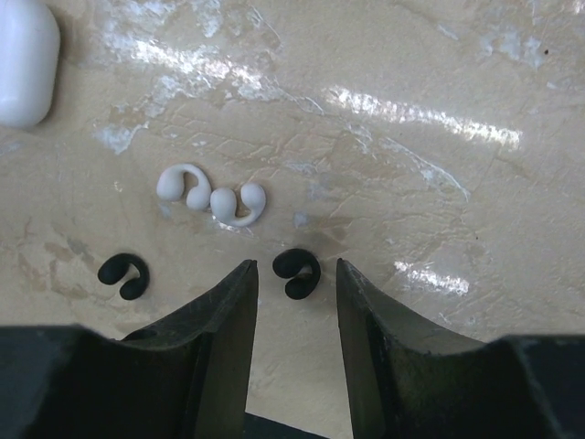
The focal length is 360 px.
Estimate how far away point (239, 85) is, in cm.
18.1
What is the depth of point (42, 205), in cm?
20.8
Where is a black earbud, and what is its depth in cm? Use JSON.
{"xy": [289, 264], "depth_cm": 18.5}
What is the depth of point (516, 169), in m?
0.17
